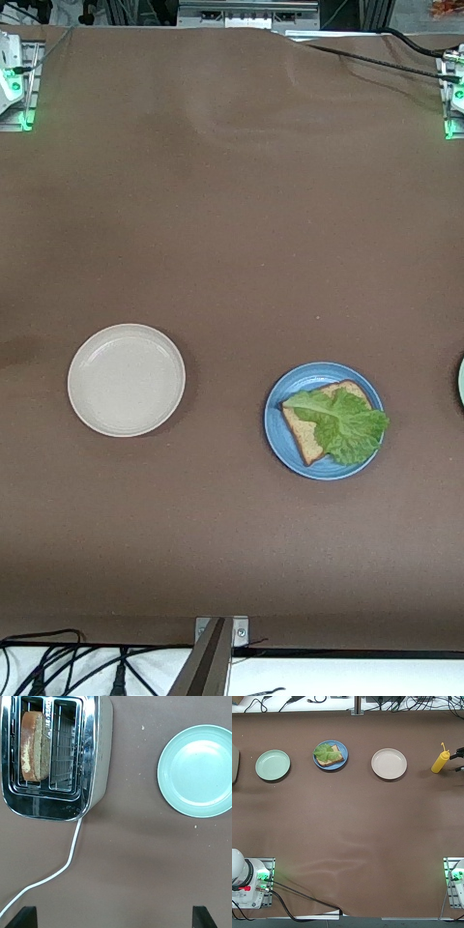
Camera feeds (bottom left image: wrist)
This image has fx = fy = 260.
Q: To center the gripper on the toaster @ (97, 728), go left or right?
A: Should be left.
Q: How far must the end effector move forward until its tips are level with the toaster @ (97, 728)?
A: The toaster @ (97, 728) is 261 millimeters ahead.
